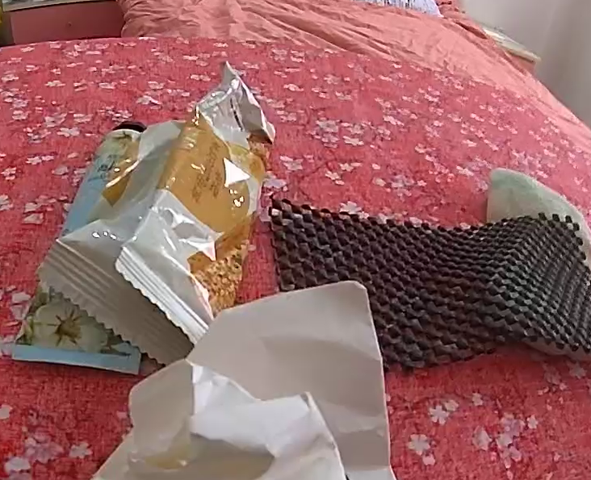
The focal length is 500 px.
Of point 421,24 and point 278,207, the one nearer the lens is point 278,207.
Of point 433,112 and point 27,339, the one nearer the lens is point 27,339.
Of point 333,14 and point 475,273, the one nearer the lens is point 475,273.
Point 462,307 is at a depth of 6.8 inches.
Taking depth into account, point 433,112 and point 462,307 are 7.9 inches apart.
